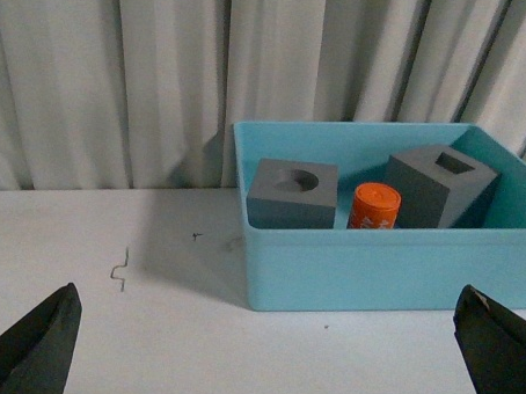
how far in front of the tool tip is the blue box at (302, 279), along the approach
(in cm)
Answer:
Approximately 24.4 centimeters.
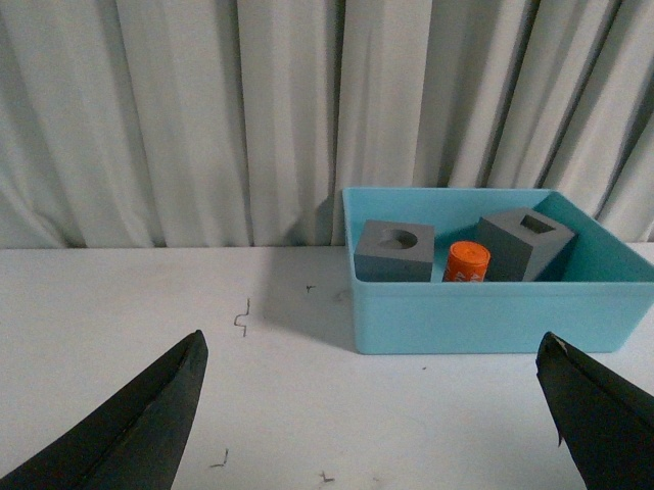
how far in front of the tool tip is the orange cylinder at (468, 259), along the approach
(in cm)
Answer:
Approximately 31.5 centimeters.
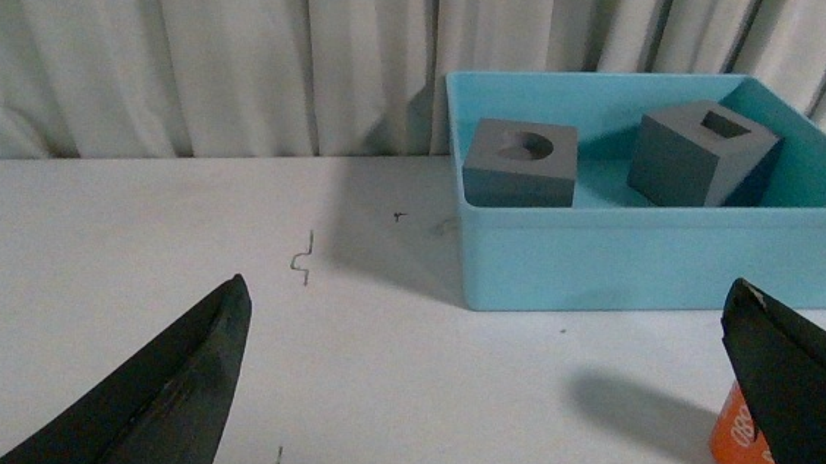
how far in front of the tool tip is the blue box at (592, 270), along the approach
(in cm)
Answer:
Approximately 24.5 centimeters.
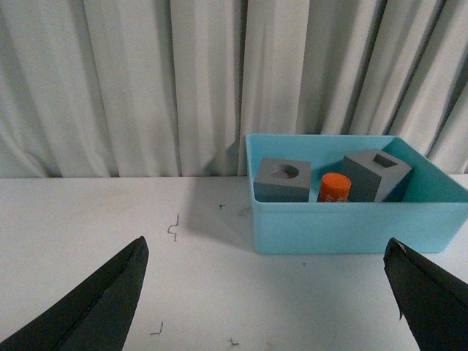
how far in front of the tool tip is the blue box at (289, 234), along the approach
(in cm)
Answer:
Approximately 24.4 centimeters.
